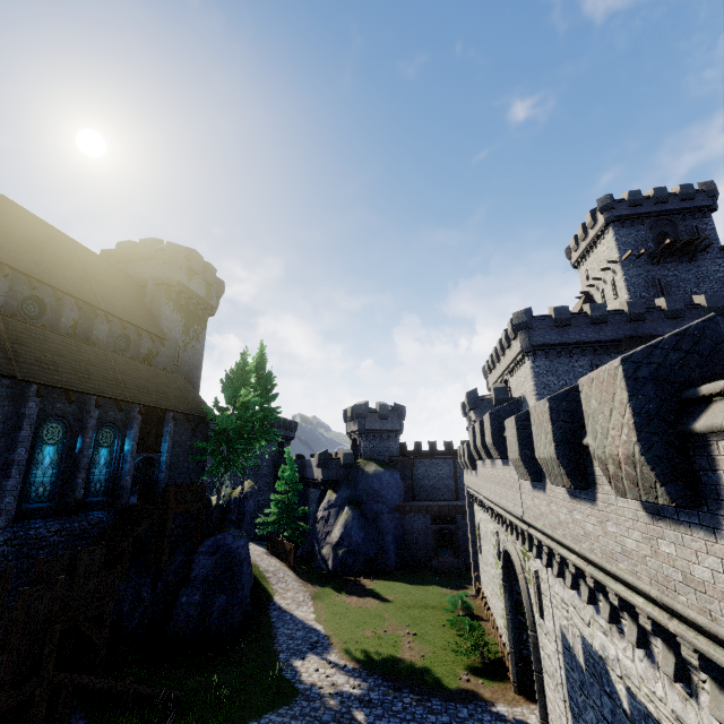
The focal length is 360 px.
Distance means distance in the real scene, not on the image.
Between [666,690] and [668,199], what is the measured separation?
49568 millimetres

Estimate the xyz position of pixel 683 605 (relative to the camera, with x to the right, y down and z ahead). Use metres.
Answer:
(3.93, 2.98, 4.42)

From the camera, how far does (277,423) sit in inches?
2248

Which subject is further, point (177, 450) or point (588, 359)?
point (588, 359)

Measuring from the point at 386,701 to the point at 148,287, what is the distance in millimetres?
31283

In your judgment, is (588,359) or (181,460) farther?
(588,359)

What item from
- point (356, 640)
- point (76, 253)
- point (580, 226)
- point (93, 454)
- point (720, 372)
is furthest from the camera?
point (580, 226)

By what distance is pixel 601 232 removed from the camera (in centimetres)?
4234

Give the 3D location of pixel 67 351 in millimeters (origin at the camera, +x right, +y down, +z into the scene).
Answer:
(-15404, -562, 18922)

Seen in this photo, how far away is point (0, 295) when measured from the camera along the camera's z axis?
1773 cm

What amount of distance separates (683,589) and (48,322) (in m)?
27.0

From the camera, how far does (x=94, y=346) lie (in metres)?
21.2

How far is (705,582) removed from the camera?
4074 mm

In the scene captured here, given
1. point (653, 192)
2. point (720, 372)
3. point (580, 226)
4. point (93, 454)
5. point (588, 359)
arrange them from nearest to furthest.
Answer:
point (720, 372) → point (93, 454) → point (588, 359) → point (653, 192) → point (580, 226)

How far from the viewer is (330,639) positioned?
864 inches

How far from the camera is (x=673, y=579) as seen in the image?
462 cm

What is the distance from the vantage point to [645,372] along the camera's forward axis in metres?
4.51

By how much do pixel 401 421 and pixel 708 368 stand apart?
140 feet

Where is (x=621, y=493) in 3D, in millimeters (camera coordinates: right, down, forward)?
(3709, 1883, 5172)

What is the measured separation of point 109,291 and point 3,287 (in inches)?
292

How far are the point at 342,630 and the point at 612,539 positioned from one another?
22804 mm

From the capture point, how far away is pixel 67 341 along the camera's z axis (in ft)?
63.7

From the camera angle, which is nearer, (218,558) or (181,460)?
(218,558)
